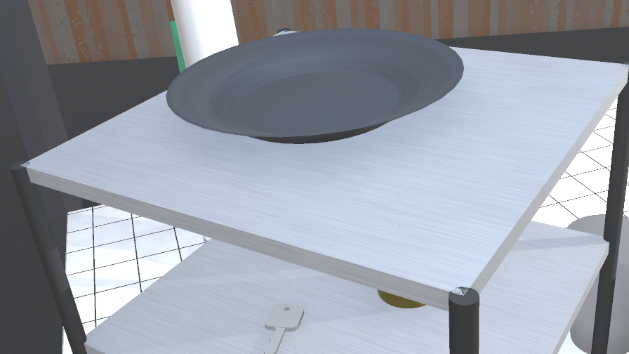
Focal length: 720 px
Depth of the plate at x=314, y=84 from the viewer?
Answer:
20.3 inches
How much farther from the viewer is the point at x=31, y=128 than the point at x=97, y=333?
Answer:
60.3 inches
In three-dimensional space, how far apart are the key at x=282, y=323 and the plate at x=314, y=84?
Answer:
6.8 inches
